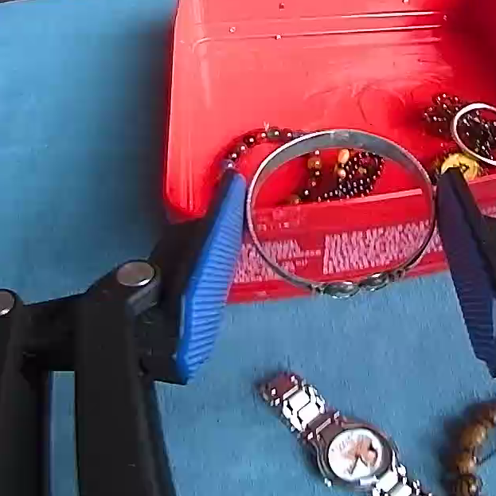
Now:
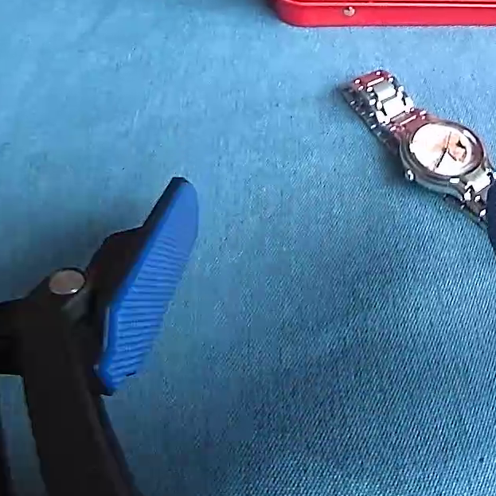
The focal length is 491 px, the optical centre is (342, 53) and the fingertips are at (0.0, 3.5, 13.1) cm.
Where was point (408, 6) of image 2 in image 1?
[321, 283]
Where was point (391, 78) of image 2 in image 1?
[304, 386]
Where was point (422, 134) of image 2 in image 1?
[336, 443]
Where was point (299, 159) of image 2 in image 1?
[230, 466]
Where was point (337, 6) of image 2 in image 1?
[249, 289]
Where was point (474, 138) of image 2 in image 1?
[383, 440]
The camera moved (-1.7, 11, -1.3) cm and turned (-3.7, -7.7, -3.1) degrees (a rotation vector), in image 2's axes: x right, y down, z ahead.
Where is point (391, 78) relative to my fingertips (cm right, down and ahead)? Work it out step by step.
In image 1: (304, 386)
Lens distortion: too large to triangulate
Depth by eye ≈ 18.2 cm
Right of the camera = (x - centre x) · depth / focal length = (391 - 342) · 18.2 / 491 = 1.8 cm
Down from the camera = (y - centre y) · depth / focal length = (78 - 53) · 18.2 / 491 = 0.9 cm
Offset = (right, down, depth) - fingertips = (1.8, 0.9, 18.2) - (0.0, 3.5, 13.1) = (1.8, -2.6, 5.1) cm
If I closed now, would that point be between the fingertips? no
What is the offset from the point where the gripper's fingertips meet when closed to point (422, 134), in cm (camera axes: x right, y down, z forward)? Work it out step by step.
In image 1: (336, 443)
Lens distortion: too large to triangulate
Depth by eye ≈ 16.3 cm
Right of the camera = (x - centre x) · depth / focal length = (422 - 342) · 16.3 / 491 = 2.7 cm
Down from the camera = (y - centre y) · depth / focal length = (134 - 53) · 16.3 / 491 = 2.7 cm
Offset = (right, down, depth) - fingertips = (2.7, 2.7, 16.3) - (0.0, 3.5, 13.1) = (2.7, -0.8, 3.2) cm
If I closed now, would that point be between the fingertips? no
